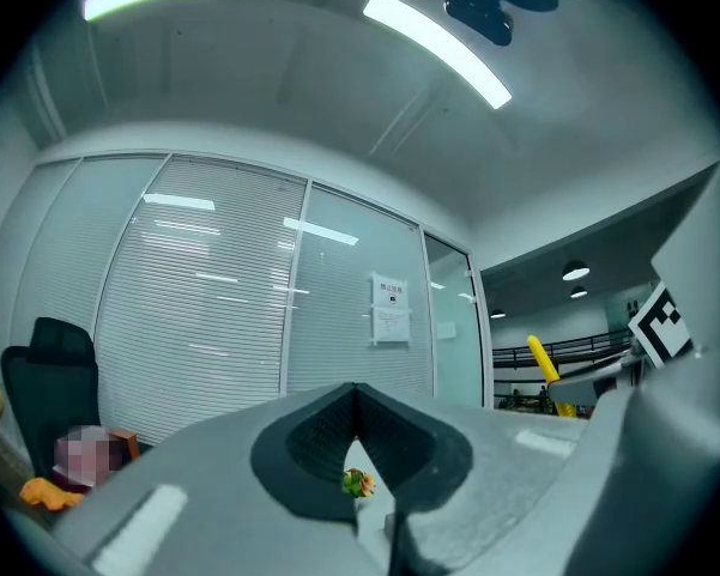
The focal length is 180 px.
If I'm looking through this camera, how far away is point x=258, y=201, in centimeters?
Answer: approx. 99.1 cm
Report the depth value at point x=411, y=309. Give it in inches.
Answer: approx. 51.7 in
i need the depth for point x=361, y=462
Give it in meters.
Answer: approx. 0.514 m
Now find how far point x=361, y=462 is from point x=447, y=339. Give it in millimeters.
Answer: approx. 1256 mm
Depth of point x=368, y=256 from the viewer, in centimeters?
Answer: approx. 126.8 cm
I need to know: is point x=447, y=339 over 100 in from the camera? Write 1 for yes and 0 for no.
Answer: 0
